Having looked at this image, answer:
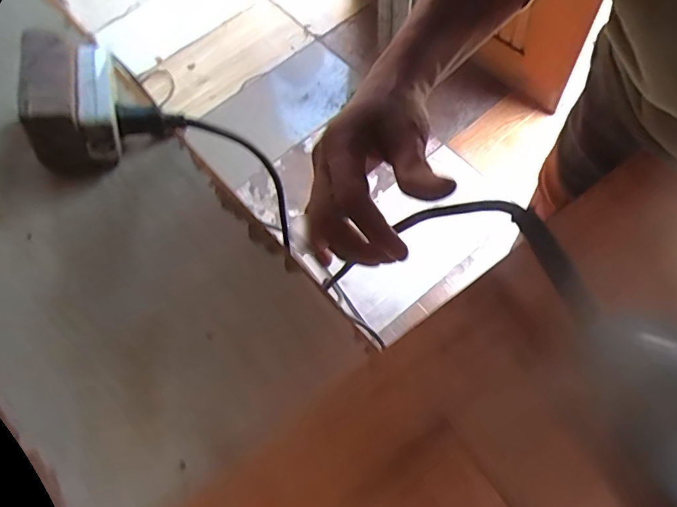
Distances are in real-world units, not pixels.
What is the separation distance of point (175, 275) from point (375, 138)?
16.0 cm

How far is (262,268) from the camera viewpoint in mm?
308

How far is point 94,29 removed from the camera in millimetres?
1571

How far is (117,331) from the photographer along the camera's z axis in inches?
11.45

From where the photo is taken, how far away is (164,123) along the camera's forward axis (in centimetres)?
34.4

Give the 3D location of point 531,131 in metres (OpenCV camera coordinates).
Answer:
(0.586, -0.370, 1.389)

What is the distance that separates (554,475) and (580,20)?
44.17 inches

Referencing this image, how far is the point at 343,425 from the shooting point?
237mm

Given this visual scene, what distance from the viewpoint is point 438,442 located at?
235mm

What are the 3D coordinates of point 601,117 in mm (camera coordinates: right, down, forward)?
(312, -162, 541)

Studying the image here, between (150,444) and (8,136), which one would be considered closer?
(150,444)

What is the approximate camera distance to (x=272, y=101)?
1.49 m

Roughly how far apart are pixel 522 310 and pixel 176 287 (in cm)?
21.4

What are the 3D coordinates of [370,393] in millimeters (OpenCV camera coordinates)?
(17, 74, 242)

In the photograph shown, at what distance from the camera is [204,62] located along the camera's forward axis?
151.3cm

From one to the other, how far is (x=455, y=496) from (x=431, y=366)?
6.3 centimetres

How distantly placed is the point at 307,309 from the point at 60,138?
201 mm

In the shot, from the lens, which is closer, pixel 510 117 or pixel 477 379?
pixel 477 379

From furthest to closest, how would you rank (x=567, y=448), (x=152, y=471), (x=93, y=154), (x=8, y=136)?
(x=8, y=136) > (x=93, y=154) > (x=152, y=471) > (x=567, y=448)

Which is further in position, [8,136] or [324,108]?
[324,108]

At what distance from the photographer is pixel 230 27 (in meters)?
1.53

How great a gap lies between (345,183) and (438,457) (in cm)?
16.9

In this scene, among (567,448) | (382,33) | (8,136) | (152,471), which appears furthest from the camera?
(382,33)
